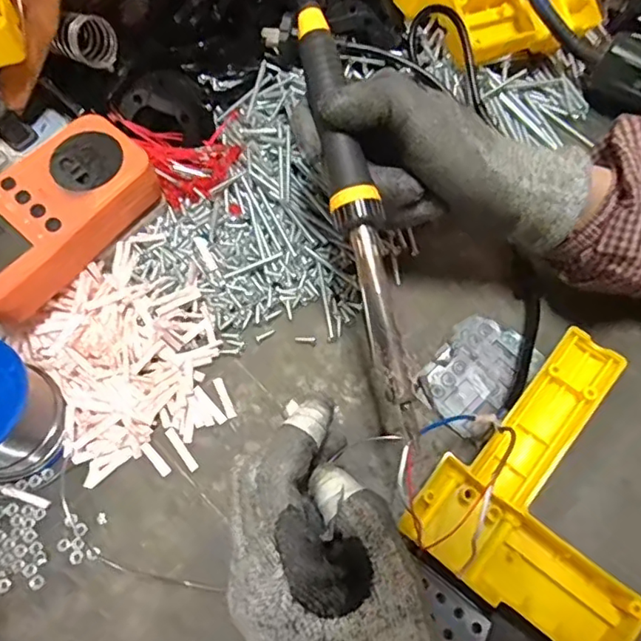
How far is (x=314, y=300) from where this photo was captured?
350 millimetres

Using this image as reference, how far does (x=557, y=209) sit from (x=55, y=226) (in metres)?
0.265

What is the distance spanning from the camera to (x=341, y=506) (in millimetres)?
215

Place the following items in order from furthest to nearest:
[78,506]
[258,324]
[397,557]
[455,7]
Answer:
[455,7] → [258,324] → [78,506] → [397,557]

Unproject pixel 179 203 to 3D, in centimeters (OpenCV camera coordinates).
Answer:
(-9.3, -7.6, 35.2)

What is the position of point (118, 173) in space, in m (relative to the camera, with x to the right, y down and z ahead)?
(-0.117, -0.085, 0.312)

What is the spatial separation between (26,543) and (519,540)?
0.875 ft

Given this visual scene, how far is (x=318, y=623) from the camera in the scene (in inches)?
7.33

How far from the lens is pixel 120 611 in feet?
0.934

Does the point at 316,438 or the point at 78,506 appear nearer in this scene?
the point at 316,438

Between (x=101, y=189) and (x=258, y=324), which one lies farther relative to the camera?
(x=258, y=324)

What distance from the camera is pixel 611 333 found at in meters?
0.347

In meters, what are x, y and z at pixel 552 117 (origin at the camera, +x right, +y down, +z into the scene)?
(0.173, -0.152, 0.411)

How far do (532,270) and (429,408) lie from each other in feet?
0.378

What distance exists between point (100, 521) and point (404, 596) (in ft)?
0.606

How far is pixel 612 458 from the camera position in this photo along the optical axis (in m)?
0.312

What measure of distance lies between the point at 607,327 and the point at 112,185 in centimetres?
31.5

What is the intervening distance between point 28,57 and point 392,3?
26.0 cm

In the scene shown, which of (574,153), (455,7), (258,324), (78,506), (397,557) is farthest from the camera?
(455,7)

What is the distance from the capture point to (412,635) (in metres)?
0.194

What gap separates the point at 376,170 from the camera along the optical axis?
281 mm

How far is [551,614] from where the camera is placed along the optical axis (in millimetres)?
280
